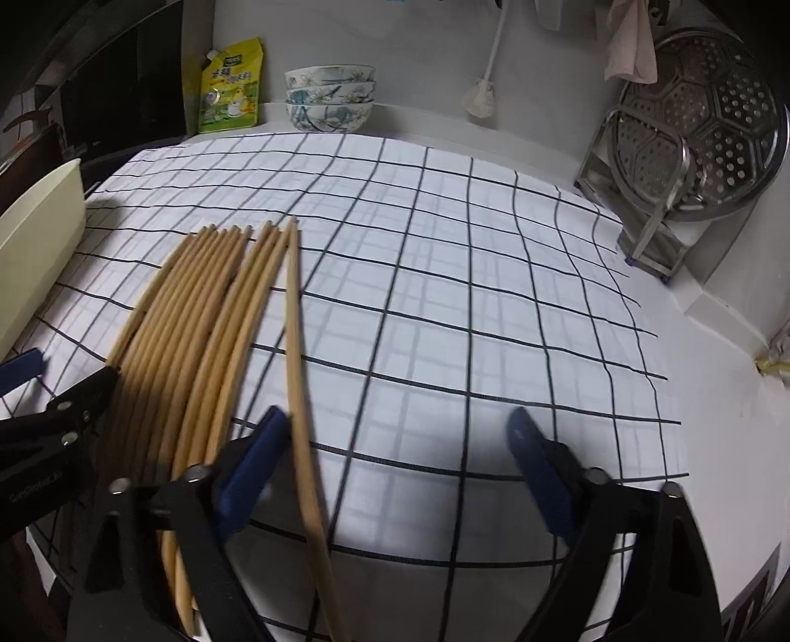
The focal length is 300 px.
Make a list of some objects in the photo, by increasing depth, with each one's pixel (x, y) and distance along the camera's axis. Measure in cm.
- wooden chopstick: [320, 567]; 8.0 cm
- wooden chopstick: [201, 434]; 10.3 cm
- wooden chopstick: [235, 369]; 12.4 cm
- wooden chopstick: [190, 339]; 13.0 cm
- checkered tablecloth: [445, 294]; 17.6 cm
- patterned ceramic bowl: [342, 93]; 26.0 cm
- patterned ceramic bowl: [349, 117]; 29.2 cm
- white long-handled brush: [479, 101]; 32.6 cm

